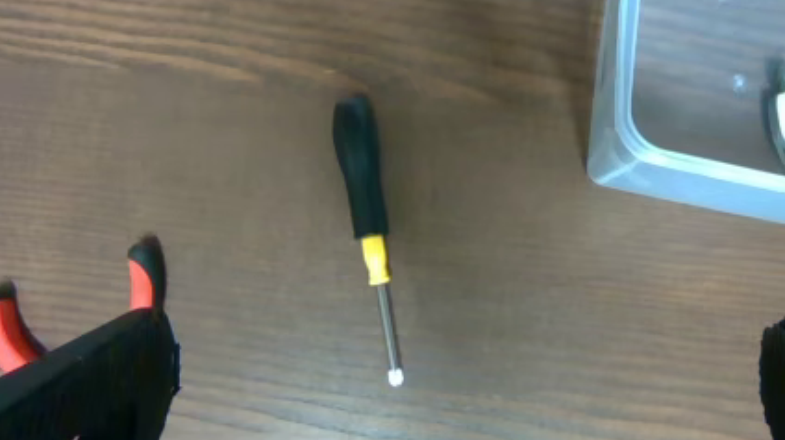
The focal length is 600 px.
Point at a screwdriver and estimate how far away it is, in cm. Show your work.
Pixel: (358, 141)
Endpoints: (349, 98), (397, 384)
Apparent span = sqrt((397 - 349)^2 + (384 - 98)^2) = 290 px
Physical span: about 15.1 cm
Distance = focal length * physical span / apparent span = 600 * 15.1 / 290 = 31.2 cm
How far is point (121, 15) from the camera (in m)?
0.348
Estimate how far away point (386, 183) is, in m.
0.329
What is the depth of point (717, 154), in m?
0.345
